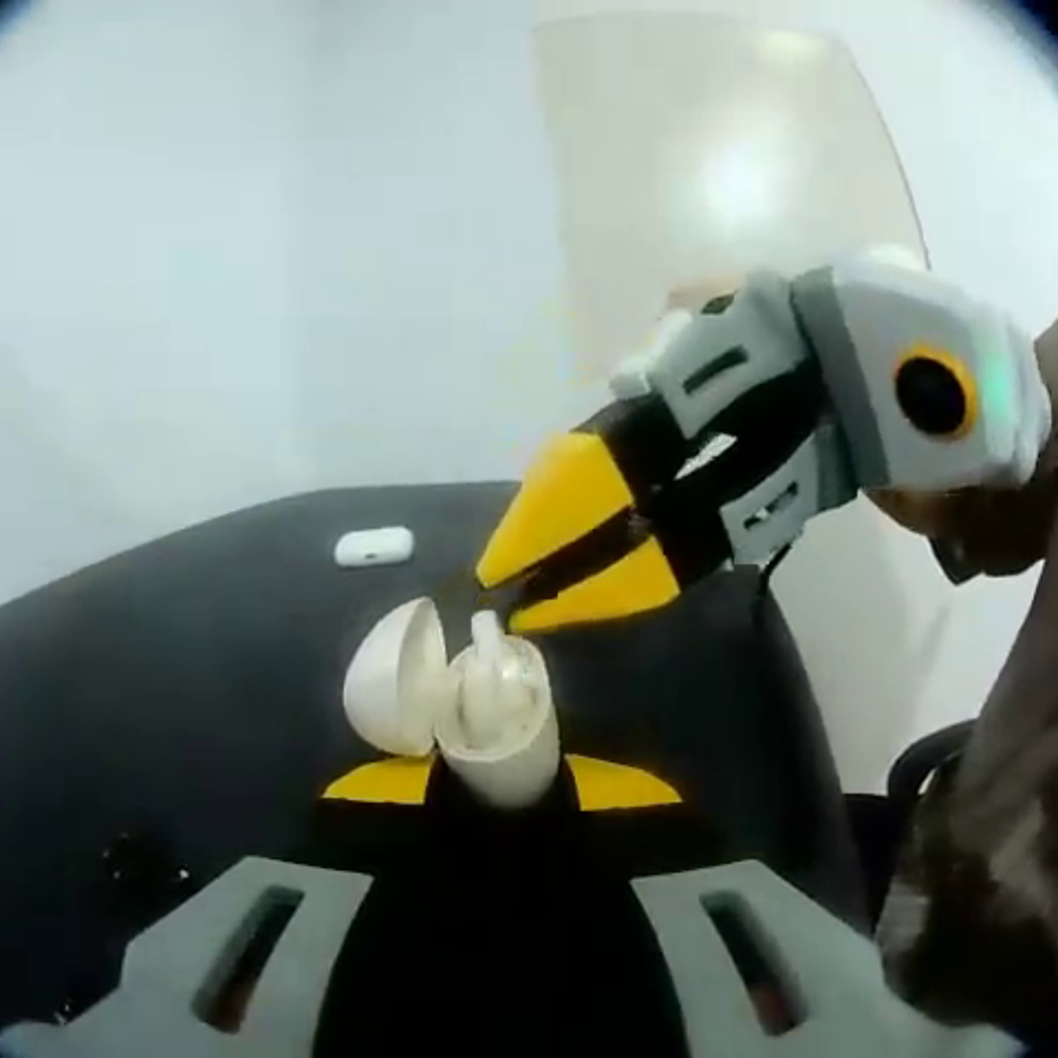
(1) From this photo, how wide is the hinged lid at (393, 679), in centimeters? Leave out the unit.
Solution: 2.2
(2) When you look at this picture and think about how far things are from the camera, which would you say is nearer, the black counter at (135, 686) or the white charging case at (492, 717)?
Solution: white charging case
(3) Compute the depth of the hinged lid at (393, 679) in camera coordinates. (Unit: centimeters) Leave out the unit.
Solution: 9.6
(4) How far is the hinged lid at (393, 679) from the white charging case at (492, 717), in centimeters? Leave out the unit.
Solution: 2.3
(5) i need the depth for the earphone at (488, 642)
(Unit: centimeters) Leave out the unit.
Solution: 10.9
